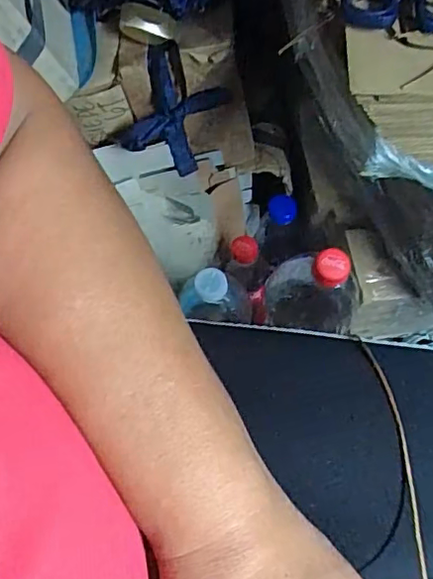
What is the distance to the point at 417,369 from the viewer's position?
0.318m

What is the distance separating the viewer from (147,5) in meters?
0.512

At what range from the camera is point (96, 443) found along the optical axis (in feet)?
0.742

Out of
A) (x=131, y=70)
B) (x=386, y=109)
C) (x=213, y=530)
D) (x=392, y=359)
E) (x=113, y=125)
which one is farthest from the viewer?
(x=113, y=125)

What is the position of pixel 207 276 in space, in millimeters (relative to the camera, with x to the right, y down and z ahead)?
(-9, -13, 536)

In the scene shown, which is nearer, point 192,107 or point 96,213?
point 96,213

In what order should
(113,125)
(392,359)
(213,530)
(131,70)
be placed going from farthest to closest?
(113,125) > (131,70) > (392,359) > (213,530)

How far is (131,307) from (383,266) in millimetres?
395

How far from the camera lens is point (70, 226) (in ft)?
0.740

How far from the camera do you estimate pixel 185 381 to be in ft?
0.768

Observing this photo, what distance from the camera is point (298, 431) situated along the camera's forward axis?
0.278 meters

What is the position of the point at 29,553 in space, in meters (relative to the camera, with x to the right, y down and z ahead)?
(-0.058, 0.082, 0.176)

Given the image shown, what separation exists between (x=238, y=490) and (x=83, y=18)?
18.78 inches

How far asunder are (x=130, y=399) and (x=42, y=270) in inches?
2.45

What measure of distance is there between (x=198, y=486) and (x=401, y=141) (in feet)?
0.832

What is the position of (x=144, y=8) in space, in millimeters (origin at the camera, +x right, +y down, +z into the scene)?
(-67, -258, 511)

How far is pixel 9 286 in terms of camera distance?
0.224 meters

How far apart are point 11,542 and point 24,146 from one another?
147 millimetres

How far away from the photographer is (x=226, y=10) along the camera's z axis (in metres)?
0.509

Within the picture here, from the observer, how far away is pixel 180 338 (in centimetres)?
24.7

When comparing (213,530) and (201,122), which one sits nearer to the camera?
(213,530)

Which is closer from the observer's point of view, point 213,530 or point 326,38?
point 213,530

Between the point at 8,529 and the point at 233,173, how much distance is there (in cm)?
49.4
